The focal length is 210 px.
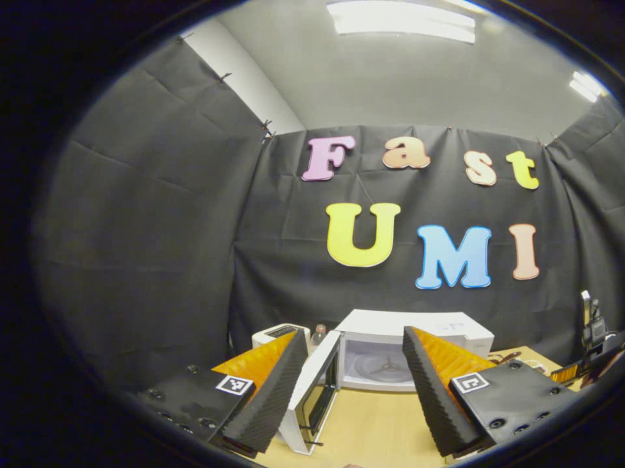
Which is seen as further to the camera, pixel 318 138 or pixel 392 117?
pixel 392 117

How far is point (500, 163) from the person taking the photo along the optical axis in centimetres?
76.6

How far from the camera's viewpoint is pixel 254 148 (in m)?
1.248

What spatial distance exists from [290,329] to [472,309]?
0.789 m

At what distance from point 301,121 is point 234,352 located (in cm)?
309.4

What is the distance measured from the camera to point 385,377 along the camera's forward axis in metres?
0.426

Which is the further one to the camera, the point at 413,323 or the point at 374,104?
the point at 374,104

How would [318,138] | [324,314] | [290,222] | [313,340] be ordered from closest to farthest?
1. [313,340]
2. [324,314]
3. [290,222]
4. [318,138]

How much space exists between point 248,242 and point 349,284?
584mm

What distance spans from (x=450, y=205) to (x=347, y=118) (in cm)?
225.7

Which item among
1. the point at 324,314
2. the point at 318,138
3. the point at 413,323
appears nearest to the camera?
the point at 413,323

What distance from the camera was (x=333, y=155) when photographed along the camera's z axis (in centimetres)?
114.6

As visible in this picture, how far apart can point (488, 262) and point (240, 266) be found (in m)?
1.246

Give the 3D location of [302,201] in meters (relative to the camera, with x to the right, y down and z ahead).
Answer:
(-0.057, -0.194, 1.098)

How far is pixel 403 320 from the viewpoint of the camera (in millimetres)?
580

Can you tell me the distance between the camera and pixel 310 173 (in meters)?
1.158

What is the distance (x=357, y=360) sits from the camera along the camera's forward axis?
1.565 ft

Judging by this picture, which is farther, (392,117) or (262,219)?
(392,117)

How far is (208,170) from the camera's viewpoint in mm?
947

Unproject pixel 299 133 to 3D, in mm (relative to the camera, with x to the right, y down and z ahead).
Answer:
(-124, -787, 1295)

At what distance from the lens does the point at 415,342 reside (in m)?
0.101

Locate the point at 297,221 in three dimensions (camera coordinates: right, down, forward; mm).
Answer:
(-79, -69, 1060)

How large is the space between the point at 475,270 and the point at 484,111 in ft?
7.586
